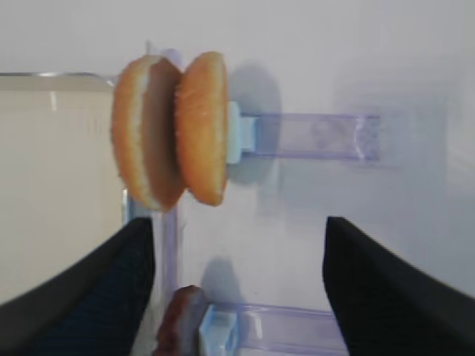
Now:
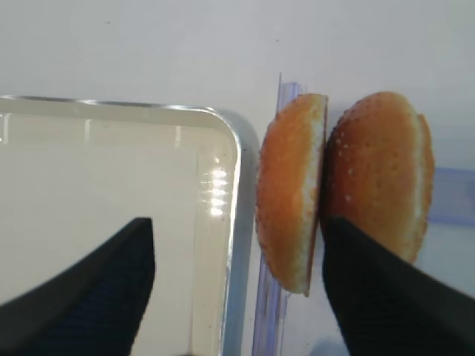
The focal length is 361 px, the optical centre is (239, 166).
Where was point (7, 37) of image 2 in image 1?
out of view
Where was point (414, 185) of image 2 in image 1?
[212, 117]
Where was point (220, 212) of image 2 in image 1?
hidden
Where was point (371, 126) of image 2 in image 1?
[191, 76]
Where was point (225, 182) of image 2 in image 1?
hidden
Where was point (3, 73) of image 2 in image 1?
out of view
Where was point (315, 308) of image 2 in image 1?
[204, 234]
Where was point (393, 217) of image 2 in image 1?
[201, 142]
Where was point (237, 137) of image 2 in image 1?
hidden
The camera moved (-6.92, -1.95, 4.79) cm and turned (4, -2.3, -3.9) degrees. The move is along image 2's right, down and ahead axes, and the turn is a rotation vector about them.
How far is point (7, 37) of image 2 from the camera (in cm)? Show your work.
Match in image 1: out of view, so can't triangulate
Depth ≈ 27.4 cm
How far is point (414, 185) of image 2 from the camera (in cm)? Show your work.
Match in image 1: (212, 117)
Lens distortion: small
Without the rotation = (212, 117) rotated by (-4, 2.3, 3.9) degrees = (229, 141)
Disparity in x = 229 - 414 = -185 px
Pixels from centre = 229 - 239 = -10 px
Depth = (focal length × move right - pixels from centre × move ahead) / disparity = (361 × (-6.92) - (-10) × 4.79) / (-185) = (-2498.12 - (-47.9)) / (-185) = -2450.22 / (-185) = 13.2 cm
